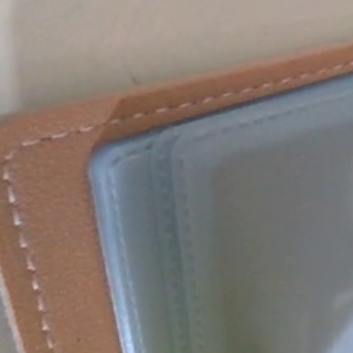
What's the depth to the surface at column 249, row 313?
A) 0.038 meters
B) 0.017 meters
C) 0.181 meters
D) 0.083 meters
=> D
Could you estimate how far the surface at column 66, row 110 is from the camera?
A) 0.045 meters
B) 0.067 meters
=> B
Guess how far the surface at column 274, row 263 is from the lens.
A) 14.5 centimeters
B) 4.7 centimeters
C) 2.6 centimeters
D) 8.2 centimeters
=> D
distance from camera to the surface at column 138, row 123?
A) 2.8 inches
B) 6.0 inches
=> A
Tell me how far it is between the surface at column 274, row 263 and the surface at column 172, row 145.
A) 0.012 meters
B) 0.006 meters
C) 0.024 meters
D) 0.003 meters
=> C
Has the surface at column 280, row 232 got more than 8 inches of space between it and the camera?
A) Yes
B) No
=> B
